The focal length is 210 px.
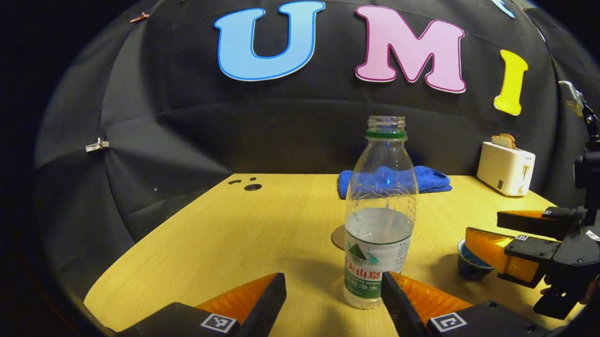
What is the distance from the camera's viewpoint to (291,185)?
550 mm

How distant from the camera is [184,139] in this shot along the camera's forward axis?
585 mm

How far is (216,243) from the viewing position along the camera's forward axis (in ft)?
1.04

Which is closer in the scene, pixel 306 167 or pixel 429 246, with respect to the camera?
pixel 429 246

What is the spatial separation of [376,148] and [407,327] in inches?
5.10

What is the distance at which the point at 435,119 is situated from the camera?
0.48m

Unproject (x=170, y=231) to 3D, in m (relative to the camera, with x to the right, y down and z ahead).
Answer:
(-0.283, 0.143, 0.348)

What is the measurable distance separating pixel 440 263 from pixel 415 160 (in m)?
0.41

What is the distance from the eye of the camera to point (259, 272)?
246 mm

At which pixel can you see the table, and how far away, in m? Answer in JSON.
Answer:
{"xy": [239, 231], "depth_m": 0.353}

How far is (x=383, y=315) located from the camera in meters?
0.15

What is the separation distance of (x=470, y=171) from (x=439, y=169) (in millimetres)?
148

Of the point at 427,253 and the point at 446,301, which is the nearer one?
the point at 446,301

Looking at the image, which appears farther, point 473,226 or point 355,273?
point 473,226

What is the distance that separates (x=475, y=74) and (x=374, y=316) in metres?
0.74

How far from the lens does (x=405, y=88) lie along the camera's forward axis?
0.46 m

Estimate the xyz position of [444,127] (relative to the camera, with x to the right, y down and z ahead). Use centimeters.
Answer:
(42.7, -15.1, 48.2)

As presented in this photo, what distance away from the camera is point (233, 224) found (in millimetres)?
378
